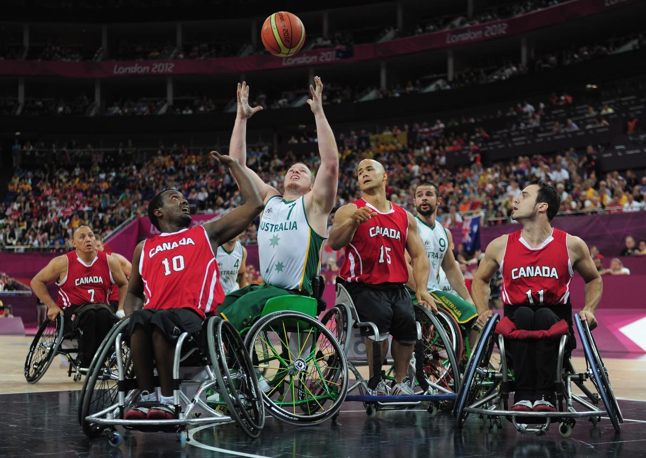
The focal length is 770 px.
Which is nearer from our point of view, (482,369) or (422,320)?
(482,369)

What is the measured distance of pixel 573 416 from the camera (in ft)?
15.9

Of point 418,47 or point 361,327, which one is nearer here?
point 361,327

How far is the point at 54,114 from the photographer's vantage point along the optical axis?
36312 millimetres

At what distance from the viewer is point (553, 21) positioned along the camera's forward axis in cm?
2873

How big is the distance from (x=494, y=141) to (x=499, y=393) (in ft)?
69.6

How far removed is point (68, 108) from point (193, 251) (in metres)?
35.0

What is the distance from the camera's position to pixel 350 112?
3306cm

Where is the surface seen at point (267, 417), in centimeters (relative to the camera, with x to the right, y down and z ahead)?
(-44, 150, 614)

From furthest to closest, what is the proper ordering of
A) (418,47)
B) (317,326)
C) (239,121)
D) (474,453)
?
(418,47) > (239,121) > (317,326) > (474,453)

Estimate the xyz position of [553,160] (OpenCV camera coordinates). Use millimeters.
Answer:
(6505, -1920, 21766)

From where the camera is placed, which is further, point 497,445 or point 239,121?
point 239,121

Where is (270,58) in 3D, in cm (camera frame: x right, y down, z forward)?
(-240, -781, 3528)

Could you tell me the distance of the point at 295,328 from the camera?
559 cm

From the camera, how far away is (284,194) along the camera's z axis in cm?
663

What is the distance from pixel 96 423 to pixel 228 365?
38.3 inches

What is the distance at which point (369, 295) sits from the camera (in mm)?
6211

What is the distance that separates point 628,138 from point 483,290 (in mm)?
17605

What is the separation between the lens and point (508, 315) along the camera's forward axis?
18.0 feet

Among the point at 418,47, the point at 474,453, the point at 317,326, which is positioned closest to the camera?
the point at 474,453

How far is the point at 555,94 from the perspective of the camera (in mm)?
28812

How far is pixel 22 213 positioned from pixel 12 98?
10331 millimetres

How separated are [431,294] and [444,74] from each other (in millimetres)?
28627
